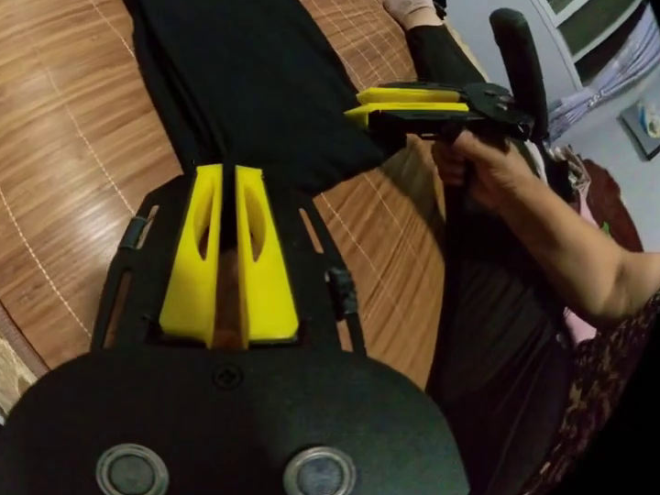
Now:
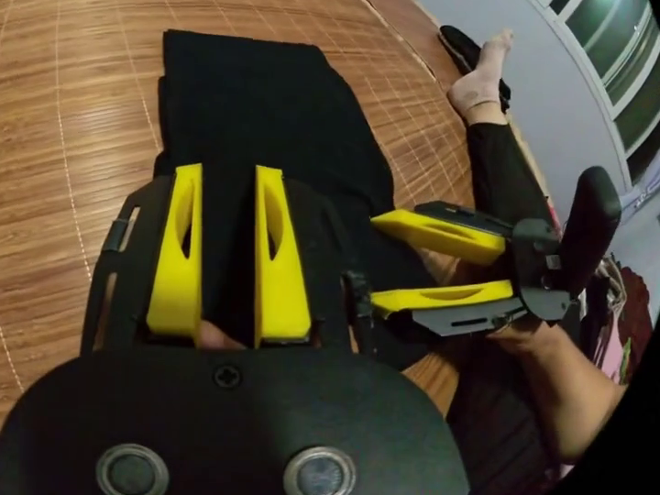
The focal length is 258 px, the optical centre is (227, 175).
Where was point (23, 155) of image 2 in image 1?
[20, 113]
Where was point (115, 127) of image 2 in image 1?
[102, 66]
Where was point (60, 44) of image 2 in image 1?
[20, 8]
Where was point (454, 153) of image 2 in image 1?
[398, 54]
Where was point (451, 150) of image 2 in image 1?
[395, 52]
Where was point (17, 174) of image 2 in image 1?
[20, 131]
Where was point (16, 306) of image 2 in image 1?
[60, 254]
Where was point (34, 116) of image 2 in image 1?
[19, 76]
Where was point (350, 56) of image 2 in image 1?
out of view
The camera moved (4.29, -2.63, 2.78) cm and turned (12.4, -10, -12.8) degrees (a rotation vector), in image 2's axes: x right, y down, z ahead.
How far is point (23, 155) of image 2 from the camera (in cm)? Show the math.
Match in image 1: (20, 113)
Lens distortion: too large to triangulate
Estimated depth ≈ 17.0 cm
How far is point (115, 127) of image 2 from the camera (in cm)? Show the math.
Match in image 1: (102, 66)
Lens distortion: too large to triangulate
Estimated depth ≈ 20.7 cm
